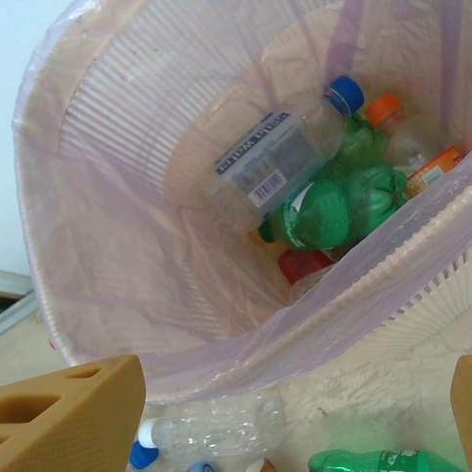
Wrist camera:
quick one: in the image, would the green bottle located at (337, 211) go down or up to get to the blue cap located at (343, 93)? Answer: Up.
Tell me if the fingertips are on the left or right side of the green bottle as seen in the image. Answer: Left.
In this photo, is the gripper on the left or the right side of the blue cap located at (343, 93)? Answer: Left.
